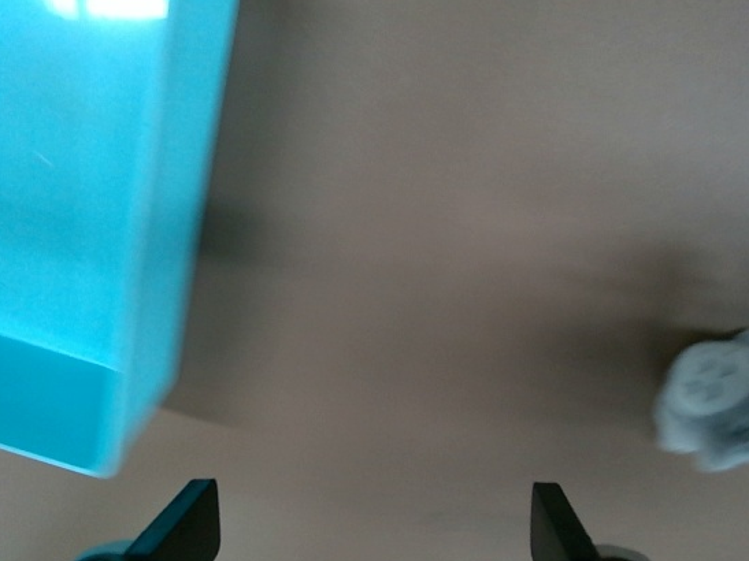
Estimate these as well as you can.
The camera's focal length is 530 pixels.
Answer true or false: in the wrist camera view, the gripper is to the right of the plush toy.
false

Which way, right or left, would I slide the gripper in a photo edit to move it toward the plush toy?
right

